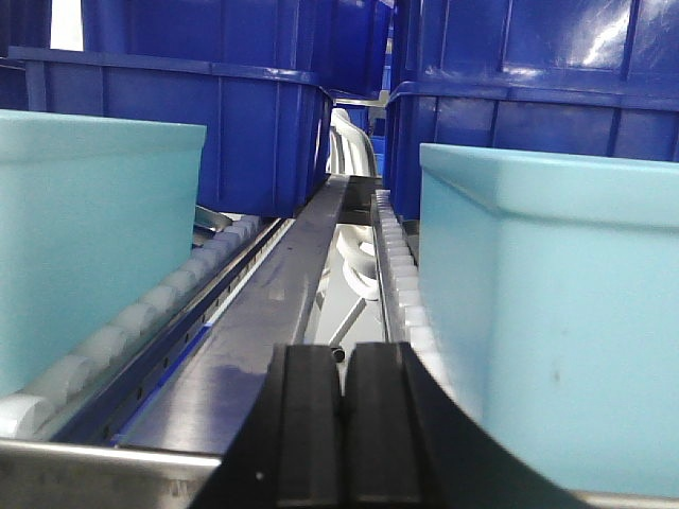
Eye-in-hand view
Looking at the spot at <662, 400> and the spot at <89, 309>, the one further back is the spot at <89, 309>.
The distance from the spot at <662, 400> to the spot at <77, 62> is 23 inches.
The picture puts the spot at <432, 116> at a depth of 23 inches.
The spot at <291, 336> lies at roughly 12 inches from the camera.
